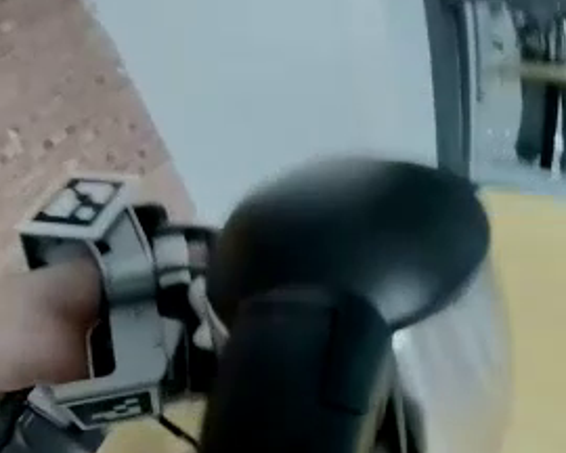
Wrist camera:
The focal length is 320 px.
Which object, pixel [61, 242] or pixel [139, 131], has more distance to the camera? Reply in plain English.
My answer is pixel [139, 131].

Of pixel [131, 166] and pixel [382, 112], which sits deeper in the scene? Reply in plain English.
Looks like pixel [131, 166].

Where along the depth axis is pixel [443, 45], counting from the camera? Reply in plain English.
It's 81.9cm away.

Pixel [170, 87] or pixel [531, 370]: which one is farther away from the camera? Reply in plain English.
Farther: pixel [170, 87]

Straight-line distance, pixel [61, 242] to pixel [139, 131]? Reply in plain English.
~144.3cm

